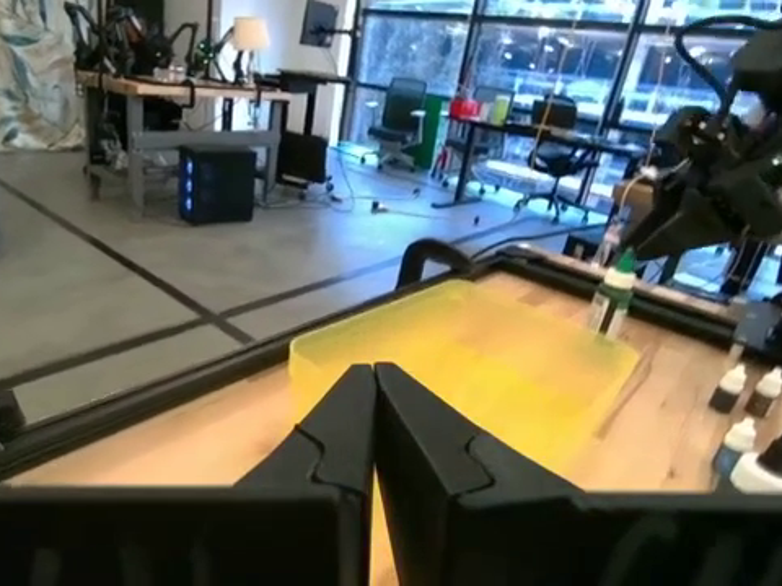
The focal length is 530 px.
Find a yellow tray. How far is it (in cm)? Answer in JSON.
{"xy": [517, 367], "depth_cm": 52.0}
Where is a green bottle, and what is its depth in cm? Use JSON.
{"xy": [611, 298], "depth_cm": 55.7}
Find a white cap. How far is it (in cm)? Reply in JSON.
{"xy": [732, 383], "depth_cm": 48.5}
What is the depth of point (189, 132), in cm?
374.4
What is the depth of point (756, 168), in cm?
43.2
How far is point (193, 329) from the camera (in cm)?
226.3
